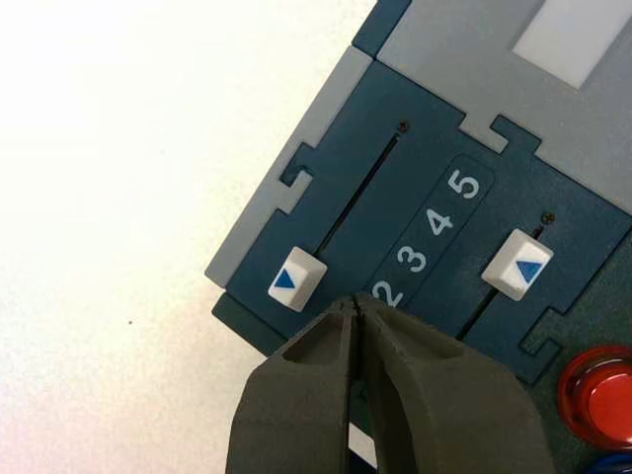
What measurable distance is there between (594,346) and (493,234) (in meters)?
0.048

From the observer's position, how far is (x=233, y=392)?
0.821 feet

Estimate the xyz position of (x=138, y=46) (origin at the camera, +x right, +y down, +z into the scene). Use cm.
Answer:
(-10.5, -11.3, 25.6)

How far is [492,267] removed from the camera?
0.136 meters

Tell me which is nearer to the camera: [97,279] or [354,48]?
[354,48]

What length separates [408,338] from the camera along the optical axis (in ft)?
0.327

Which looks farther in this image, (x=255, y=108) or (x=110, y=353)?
(x=110, y=353)

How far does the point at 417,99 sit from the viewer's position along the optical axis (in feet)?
0.481

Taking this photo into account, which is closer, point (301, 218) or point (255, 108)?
point (301, 218)

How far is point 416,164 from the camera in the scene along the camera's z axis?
147mm

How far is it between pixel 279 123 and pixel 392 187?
0.368 ft

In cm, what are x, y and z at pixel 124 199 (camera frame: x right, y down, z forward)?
(-11.6, -2.3, 26.1)

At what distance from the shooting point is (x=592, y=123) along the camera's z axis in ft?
0.440

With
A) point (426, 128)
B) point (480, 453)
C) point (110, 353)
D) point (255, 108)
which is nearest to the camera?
point (480, 453)

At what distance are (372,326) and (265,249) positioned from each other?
0.062 meters

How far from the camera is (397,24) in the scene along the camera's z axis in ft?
0.487

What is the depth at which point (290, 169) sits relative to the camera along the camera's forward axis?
15.8 centimetres

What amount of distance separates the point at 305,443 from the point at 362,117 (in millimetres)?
113

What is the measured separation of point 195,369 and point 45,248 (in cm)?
12.5

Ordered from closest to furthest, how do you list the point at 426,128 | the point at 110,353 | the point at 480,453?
1. the point at 480,453
2. the point at 426,128
3. the point at 110,353

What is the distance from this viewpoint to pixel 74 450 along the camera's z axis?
0.898 ft

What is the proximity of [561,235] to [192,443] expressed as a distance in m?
0.230

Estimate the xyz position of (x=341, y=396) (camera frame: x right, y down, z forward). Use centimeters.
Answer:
(0.4, 2.8, 7.5)
